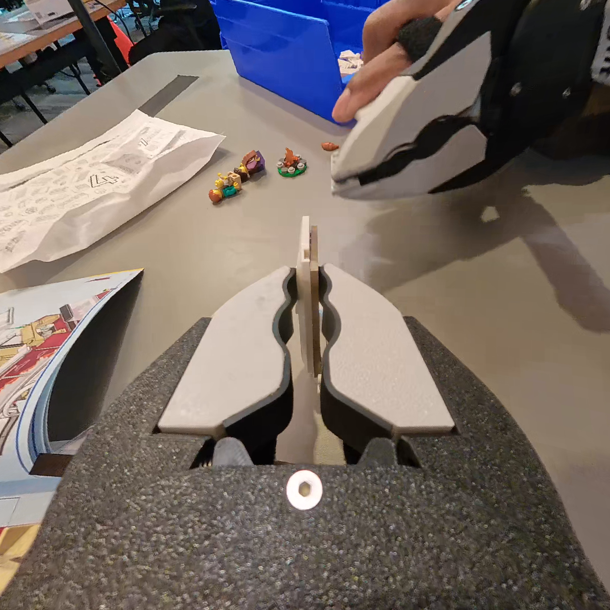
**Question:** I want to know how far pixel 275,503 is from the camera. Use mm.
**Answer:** 50mm

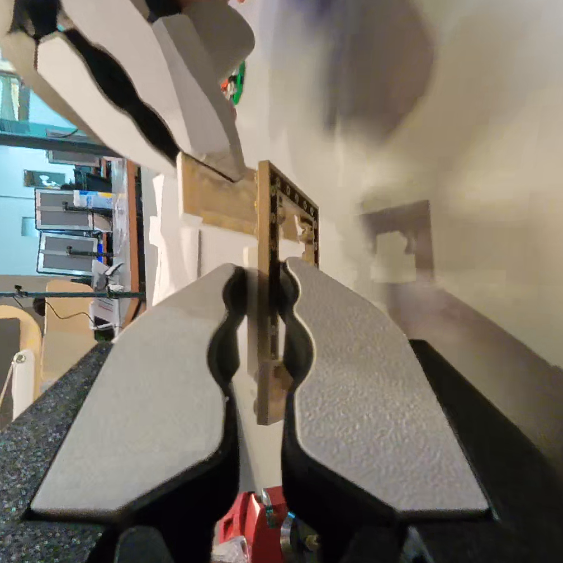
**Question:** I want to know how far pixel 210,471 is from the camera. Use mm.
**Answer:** 68mm

